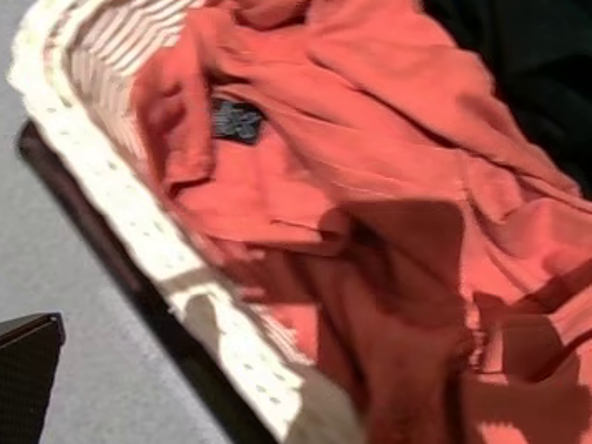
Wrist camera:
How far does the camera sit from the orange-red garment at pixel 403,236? 21.8 cm.
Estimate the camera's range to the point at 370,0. 23.8 cm.
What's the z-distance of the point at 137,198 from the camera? 21.7 cm.
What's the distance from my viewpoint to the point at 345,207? 22.0 cm.
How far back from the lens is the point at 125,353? 62.5 cm.
